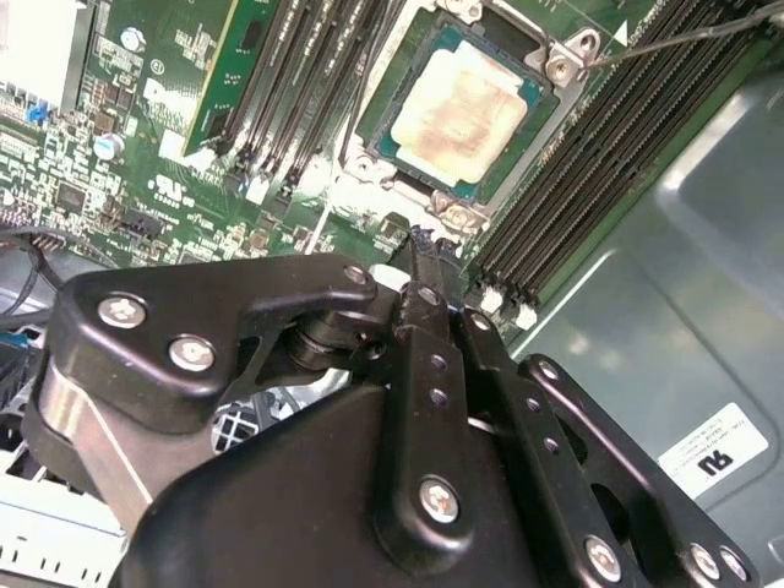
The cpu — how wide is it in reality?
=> 4.3 centimeters.
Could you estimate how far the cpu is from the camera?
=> 18.6 centimeters.
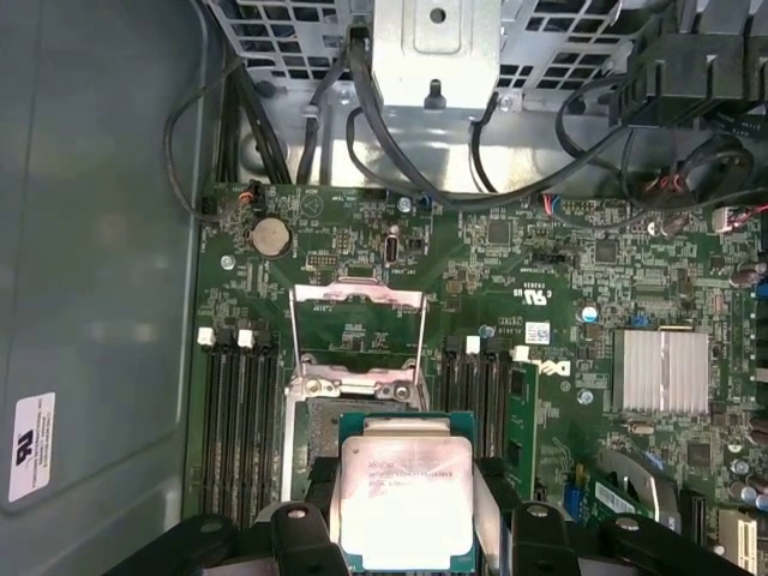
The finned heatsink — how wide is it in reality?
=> 4.7 centimeters.
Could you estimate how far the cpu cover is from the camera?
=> 25.5 centimeters.
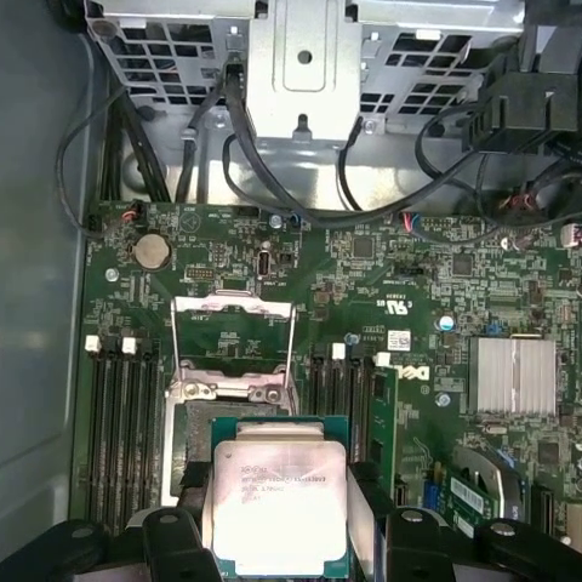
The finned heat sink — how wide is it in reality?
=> 4.7 centimeters.
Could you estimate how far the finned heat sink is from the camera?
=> 26.5 centimeters.
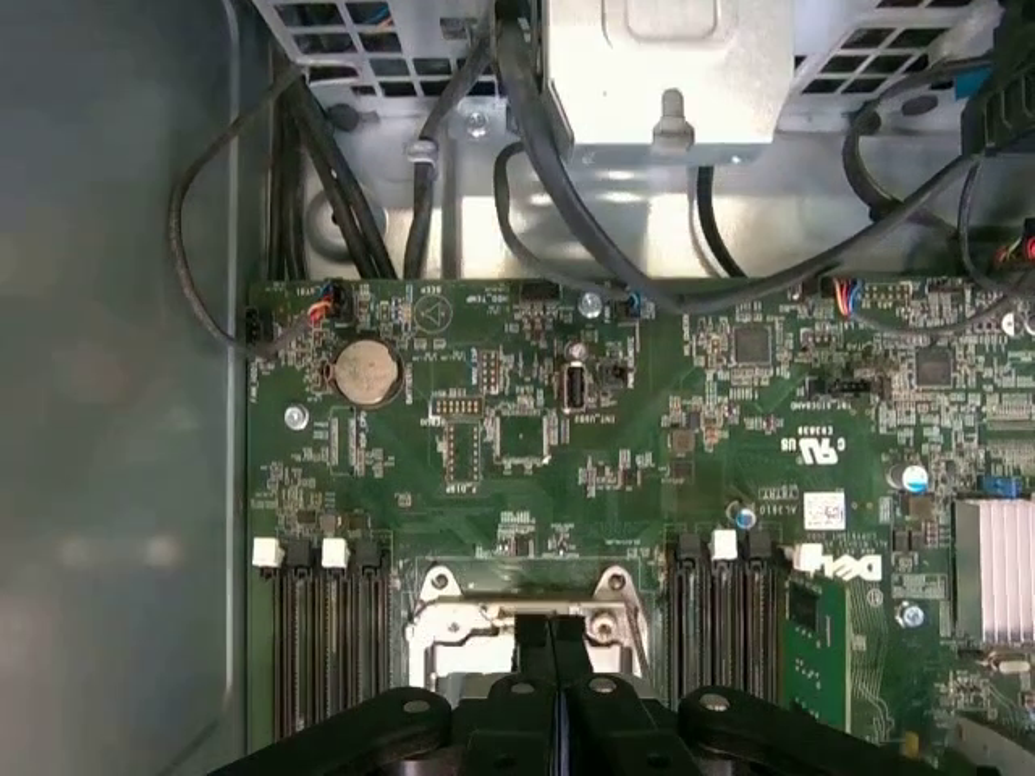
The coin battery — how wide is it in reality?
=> 2.0 centimeters.
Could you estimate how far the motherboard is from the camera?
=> 20.4 centimeters.
